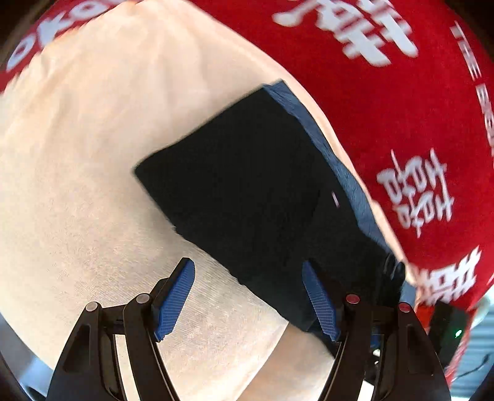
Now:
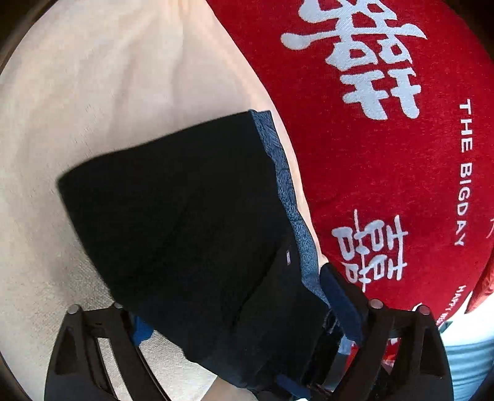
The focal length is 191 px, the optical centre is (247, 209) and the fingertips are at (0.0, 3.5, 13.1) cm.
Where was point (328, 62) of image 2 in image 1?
[320, 27]
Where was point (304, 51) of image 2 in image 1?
[296, 24]
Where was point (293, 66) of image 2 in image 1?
[292, 38]
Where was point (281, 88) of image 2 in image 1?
[290, 58]
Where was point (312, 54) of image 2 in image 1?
[304, 24]
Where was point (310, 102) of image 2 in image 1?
[319, 64]
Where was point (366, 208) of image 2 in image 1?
[401, 148]
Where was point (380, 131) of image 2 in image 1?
[389, 75]
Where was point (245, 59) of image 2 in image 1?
[252, 44]
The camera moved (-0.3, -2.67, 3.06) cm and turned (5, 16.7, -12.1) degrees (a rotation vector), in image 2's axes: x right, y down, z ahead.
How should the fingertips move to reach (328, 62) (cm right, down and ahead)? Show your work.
Match in image 1: (320, 27)
Lens distortion: too large to triangulate
Depth by eye: about 15.4 cm
Right of the camera: about 9.2 cm
Down from the camera: about -16.6 cm
From the fingertips = (right, down, depth) - fingertips = (9.2, -16.6, 15.4) - (0.0, 3.5, 13.1) = (9.2, -20.1, 2.3) cm
Between the fingers? no
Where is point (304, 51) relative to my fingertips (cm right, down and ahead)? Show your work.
Match in image 1: (296, 24)
Lens distortion: too large to triangulate
Depth by eye: about 15.5 cm
Right of the camera: about 6.5 cm
Down from the camera: about -18.1 cm
From the fingertips = (right, down, depth) - fingertips = (6.5, -18.1, 15.5) - (0.0, 3.5, 13.1) = (6.5, -21.6, 2.4) cm
Between the fingers? no
